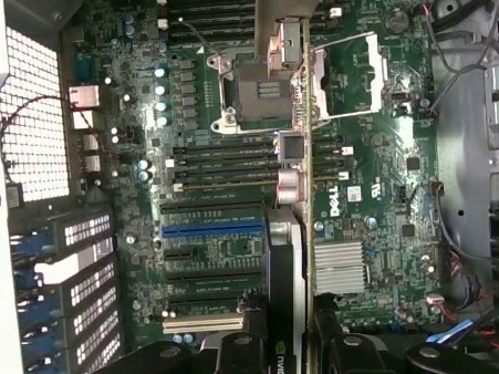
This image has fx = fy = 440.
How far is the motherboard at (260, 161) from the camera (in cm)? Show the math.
Actual span ≈ 30.1 cm
Edge pixels: (85, 173), (434, 151)
Apparent span = √((434 − 85)² + (173 − 151)²) = 350 px
Depth = focal length × actual span ÷ apparent span = 440 × 30.1 ÷ 350 = 37.8 cm
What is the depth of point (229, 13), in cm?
37.3
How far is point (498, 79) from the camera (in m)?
0.298
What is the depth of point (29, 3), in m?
0.275
